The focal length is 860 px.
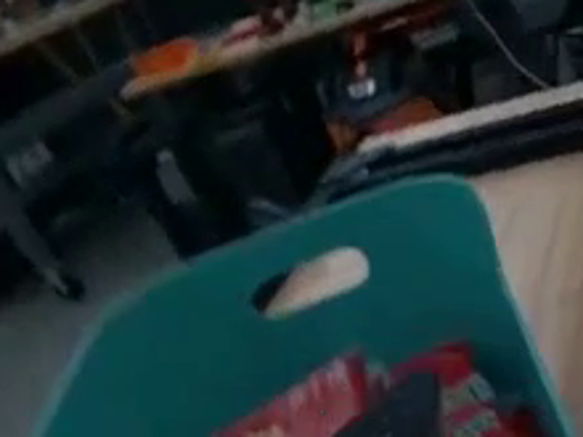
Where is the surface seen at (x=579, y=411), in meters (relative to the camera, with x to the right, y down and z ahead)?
(0.137, 0.093, 0.391)

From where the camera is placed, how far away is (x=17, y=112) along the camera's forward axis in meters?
3.956

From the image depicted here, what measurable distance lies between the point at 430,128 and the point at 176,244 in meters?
2.713

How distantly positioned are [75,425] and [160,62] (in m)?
3.272

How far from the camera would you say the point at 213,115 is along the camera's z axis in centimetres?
341.0

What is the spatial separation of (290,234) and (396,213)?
0.176ft

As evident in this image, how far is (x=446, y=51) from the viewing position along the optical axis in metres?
3.102

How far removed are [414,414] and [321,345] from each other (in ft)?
1.162

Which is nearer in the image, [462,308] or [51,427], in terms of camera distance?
[51,427]

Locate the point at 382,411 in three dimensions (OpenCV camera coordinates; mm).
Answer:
(10, 20, 89)

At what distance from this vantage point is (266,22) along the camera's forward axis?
3411mm

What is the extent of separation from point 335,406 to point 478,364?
0.103m

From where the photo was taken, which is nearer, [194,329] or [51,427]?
[51,427]

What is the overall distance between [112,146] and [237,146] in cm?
89.9

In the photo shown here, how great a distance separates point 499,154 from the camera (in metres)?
0.717

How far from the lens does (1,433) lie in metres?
2.823

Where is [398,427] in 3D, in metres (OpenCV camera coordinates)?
(0.011, 0.021, 0.084)

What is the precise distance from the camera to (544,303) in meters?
0.495

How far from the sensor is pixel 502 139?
0.740 meters

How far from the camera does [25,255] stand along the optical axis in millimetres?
3752
